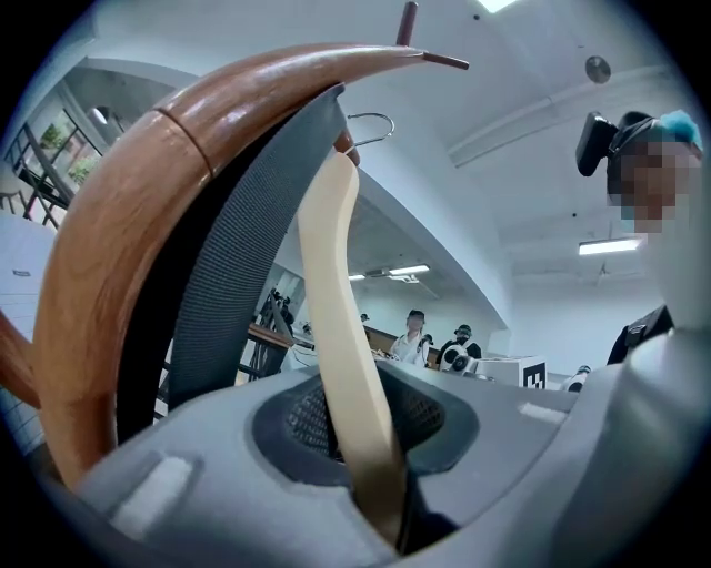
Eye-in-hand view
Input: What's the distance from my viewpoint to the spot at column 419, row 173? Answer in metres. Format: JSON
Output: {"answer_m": 1.377}
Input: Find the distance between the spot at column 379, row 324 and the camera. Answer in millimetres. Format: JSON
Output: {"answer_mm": 5097}
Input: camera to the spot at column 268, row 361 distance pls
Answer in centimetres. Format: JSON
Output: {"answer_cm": 77.5}
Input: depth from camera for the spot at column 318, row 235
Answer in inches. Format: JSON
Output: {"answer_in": 3.9}
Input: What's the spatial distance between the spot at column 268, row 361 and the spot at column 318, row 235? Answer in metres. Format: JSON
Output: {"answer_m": 0.926}
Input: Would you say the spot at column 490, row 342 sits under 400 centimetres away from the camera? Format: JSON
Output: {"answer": true}
